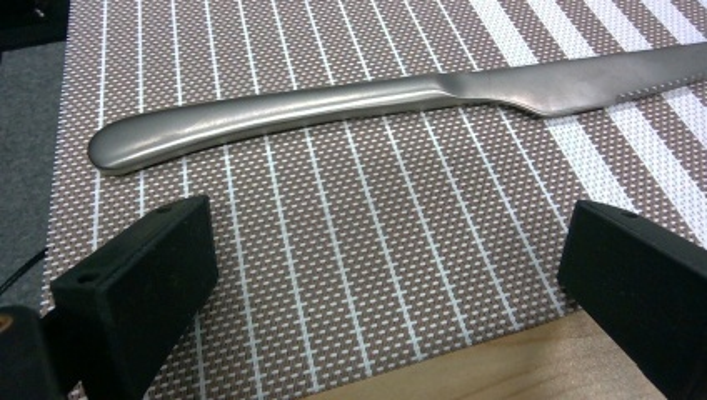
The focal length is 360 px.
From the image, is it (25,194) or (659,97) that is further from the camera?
(25,194)

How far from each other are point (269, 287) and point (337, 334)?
2.1cm

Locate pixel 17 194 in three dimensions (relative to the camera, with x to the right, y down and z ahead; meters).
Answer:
(-0.592, -0.011, 0.632)

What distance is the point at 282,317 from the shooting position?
0.299 ft

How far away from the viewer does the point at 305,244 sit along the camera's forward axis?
0.099 m

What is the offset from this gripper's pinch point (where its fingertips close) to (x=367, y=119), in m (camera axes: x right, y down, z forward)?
(-0.005, -0.034, 0.004)

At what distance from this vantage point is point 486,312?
92 mm

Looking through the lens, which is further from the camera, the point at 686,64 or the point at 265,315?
the point at 686,64

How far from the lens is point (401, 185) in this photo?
4.23 inches

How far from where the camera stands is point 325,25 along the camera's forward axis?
13.6cm

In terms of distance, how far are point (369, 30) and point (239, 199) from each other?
0.081 metres

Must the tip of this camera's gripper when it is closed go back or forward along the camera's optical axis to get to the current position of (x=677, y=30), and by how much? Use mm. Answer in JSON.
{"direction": "forward", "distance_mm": 26}

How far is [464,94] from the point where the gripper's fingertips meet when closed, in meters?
0.050

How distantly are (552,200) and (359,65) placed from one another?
0.077 m

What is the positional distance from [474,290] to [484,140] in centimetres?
4.8

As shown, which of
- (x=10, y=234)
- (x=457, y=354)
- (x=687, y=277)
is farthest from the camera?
(x=10, y=234)

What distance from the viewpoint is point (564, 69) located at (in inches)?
4.85

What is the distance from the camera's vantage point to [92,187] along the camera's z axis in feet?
0.346

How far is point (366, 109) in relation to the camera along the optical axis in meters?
0.115

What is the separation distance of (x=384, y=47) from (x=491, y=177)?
0.062 meters

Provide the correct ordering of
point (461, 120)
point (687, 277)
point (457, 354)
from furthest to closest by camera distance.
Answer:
point (461, 120) > point (457, 354) > point (687, 277)

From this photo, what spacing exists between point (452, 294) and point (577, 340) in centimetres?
3.2

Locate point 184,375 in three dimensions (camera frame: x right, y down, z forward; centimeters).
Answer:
(-4.0, 4.2, 8.5)

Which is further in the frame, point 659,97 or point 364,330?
point 659,97

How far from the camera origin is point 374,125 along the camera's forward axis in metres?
0.116

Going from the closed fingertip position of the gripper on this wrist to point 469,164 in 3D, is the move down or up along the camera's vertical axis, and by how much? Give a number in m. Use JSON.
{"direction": "up", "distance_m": 0.019}

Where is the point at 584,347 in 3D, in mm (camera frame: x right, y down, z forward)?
(57, 36, 89)
